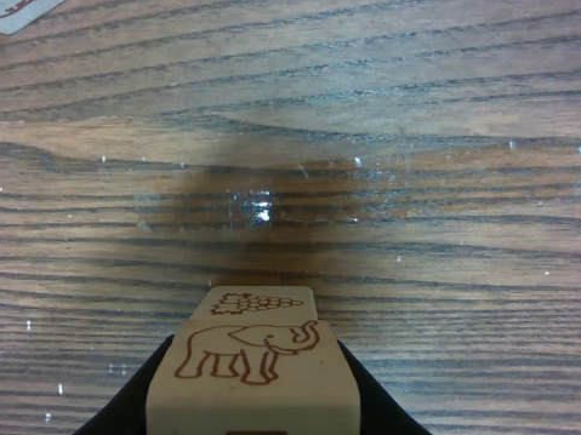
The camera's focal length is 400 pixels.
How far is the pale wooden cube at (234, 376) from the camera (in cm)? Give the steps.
Real size ≈ 3.3 cm
Edge pixels: (154, 376), (353, 376)
Size in the image = 353 - 154 = 199 px
Depth = focal length × real size / size in the image = 400 × 3.3 / 199 = 6.6 cm
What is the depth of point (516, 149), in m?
0.108
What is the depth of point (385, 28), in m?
0.108
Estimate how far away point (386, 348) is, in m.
0.115
